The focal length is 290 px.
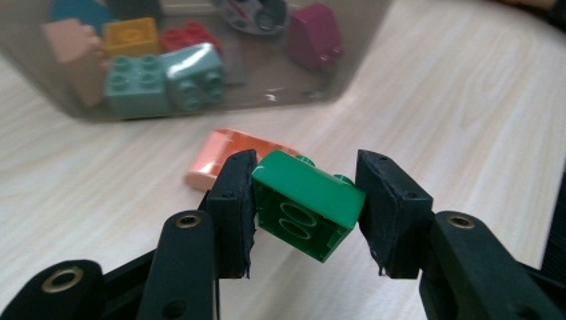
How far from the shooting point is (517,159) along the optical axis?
194 millimetres

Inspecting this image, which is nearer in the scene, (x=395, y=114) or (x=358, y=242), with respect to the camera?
(x=358, y=242)

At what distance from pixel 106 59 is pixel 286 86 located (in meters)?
0.099

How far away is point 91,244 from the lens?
143 mm

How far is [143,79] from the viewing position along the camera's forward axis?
16.7 cm

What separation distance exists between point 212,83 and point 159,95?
0.106 ft

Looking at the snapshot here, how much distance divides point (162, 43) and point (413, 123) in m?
0.167

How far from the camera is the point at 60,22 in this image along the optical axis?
0.408 feet

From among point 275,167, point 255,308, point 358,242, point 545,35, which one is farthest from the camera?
point 545,35

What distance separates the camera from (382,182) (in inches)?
3.23

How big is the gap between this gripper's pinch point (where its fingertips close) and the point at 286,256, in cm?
5.4

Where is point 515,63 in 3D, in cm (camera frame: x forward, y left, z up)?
(25.4, -20.6, 8.6)

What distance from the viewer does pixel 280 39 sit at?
0.150m

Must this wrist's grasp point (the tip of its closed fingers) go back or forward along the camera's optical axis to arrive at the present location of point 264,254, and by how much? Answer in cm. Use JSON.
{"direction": "forward", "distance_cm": 3.3}

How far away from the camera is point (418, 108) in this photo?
21.3 centimetres

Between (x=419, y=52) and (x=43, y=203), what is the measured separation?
29.0 centimetres

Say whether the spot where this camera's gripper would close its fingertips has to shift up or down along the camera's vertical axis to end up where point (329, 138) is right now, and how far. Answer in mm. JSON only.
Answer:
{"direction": "up", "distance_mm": 22}

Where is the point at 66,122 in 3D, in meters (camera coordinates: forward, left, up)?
(0.182, 0.137, 0.024)

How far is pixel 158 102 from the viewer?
0.571 ft

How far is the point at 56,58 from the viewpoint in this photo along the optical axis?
139 mm

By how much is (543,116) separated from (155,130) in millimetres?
282

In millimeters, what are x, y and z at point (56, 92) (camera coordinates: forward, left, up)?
(159, 125, 37)

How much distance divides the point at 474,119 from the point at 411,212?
181 millimetres

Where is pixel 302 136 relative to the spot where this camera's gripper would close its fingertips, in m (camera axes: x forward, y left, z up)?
(0.077, -0.003, 0.023)

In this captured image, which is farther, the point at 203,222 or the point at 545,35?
the point at 545,35

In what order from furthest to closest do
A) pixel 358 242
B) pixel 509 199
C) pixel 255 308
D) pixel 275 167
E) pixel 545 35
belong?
pixel 545 35, pixel 509 199, pixel 358 242, pixel 255 308, pixel 275 167
